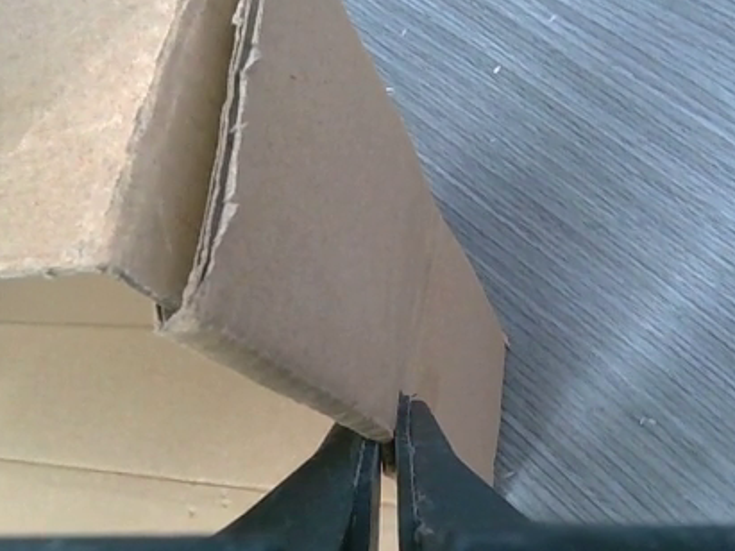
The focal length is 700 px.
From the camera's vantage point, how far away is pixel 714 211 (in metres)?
0.226

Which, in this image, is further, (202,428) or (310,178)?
(202,428)

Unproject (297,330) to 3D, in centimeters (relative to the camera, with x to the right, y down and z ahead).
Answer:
(-0.9, 0.7, 9.4)

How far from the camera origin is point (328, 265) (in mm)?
103

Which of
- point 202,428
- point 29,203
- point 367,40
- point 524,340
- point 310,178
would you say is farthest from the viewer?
point 367,40

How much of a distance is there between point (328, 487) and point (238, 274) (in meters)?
0.032

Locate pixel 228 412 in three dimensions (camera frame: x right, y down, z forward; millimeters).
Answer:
(-52, 51, 262)

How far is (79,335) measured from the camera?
11.54 inches

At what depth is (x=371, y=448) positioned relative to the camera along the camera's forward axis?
117 millimetres

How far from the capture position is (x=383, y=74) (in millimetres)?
284

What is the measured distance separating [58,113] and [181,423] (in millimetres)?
205

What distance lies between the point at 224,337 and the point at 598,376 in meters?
0.177

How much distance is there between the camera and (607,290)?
0.763 feet

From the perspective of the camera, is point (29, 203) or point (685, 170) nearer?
point (29, 203)

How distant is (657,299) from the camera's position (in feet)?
0.742

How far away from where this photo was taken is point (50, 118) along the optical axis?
81 mm

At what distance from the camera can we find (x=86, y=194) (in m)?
0.074

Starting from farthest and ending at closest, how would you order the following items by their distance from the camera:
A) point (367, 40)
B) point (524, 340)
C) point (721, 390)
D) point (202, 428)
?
point (367, 40) > point (202, 428) > point (524, 340) > point (721, 390)

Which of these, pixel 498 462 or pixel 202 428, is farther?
pixel 202 428

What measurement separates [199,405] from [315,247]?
7.27 inches

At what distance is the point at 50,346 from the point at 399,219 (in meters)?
0.217

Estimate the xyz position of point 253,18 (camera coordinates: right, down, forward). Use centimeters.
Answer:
(-1.4, -3.1, 8.8)

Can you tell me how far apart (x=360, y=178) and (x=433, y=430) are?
0.145ft
